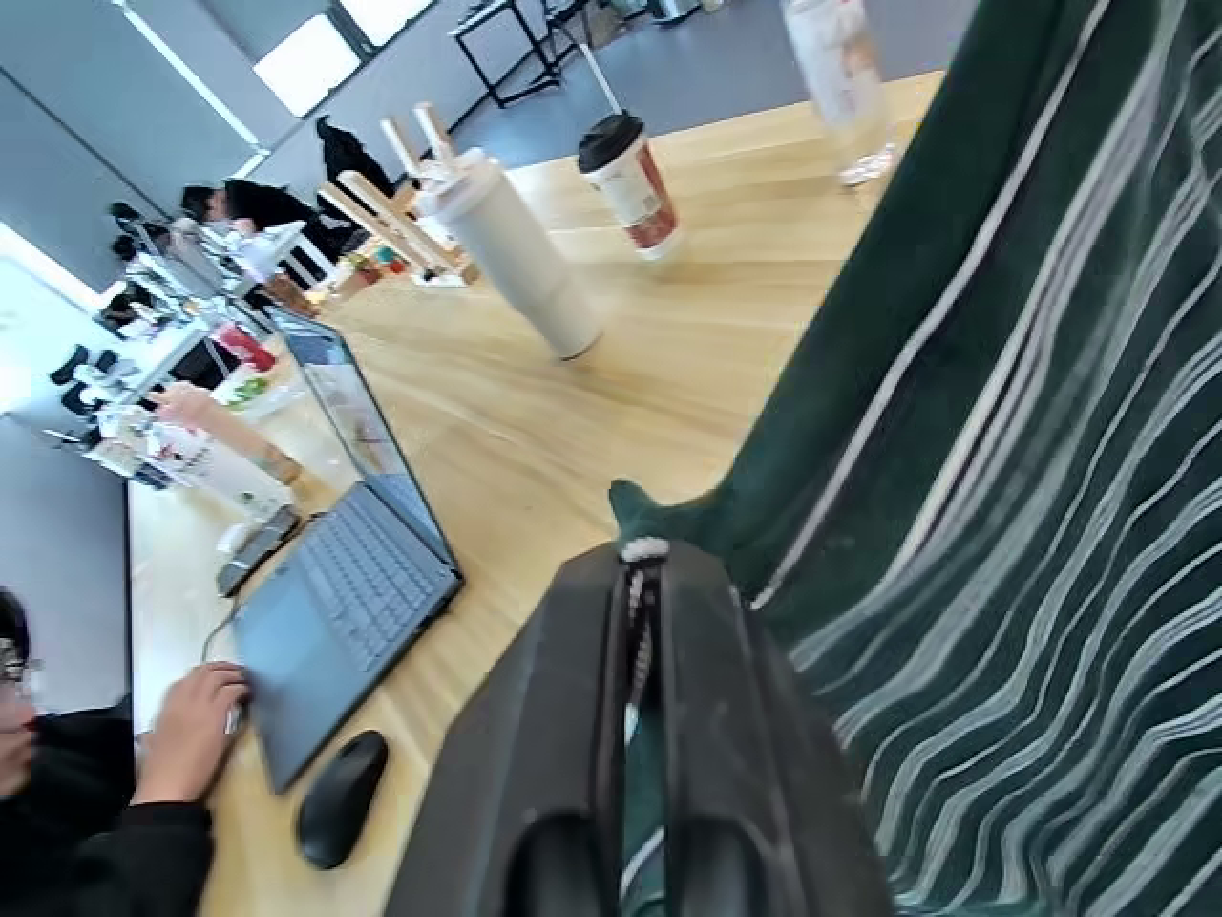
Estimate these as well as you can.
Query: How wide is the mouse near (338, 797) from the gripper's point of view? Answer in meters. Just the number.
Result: 0.051
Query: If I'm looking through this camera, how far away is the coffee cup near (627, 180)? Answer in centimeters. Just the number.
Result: 60.9
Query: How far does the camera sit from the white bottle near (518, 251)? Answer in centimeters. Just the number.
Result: 57.3
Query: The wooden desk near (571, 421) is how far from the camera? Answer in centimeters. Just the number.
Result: 59.0
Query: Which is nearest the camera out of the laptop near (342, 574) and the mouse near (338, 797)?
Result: mouse
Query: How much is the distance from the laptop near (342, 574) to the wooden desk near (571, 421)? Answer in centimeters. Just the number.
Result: 30.9
